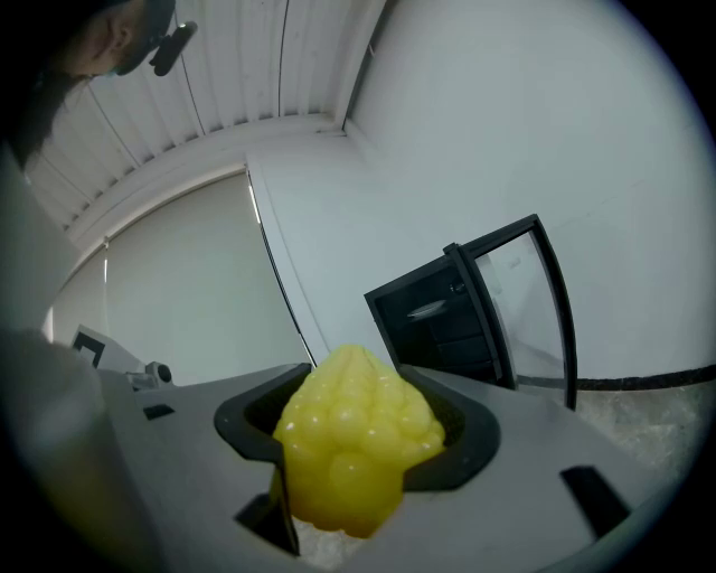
**Question:** What's the camera depth reading for the spot at 369,221? Reply in plain English.
**Answer:** The distance from the camera to the spot at 369,221 is 122.7 centimetres.

**Question:** Along the viewing direction, how far away is the spot at 357,269? Reply in plain English.
**Answer:** From the viewpoint of this photo, the spot at 357,269 is 111.3 centimetres away.

**Question:** Looking at this photo, what's the depth of the spot at 216,247? Reply in plain English.
**Answer:** The spot at 216,247 lies at roughly 102.8 centimetres from the camera.

**Question:** Is the gap between the camera and the spot at 321,133 smaller than 300 centimetres? Yes or no?
**Answer:** yes

